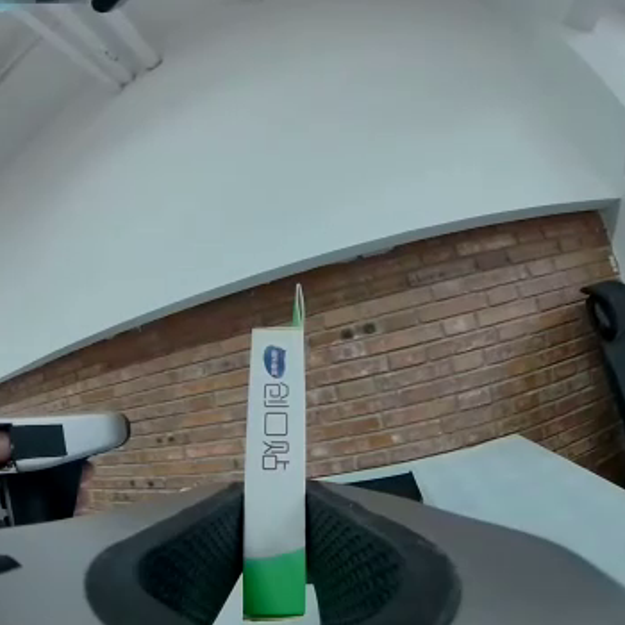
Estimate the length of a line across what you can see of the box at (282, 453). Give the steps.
Real size ≈ 2.2 cm
Opposite edges: (247, 453), (304, 453)
Size in the image = 304 - 247 = 57 px
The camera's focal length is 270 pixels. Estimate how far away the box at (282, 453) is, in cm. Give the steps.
Depth = focal length · real size / size in the image = 270 · 2.2 / 57 = 10.4 cm
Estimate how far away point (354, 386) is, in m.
0.813
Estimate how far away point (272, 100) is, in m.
0.748
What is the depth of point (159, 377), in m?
0.975
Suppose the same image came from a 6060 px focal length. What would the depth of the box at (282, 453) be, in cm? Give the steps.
Depth = focal length · real size / size in the image = 6060 · 2.2 / 57 = 233.9 cm
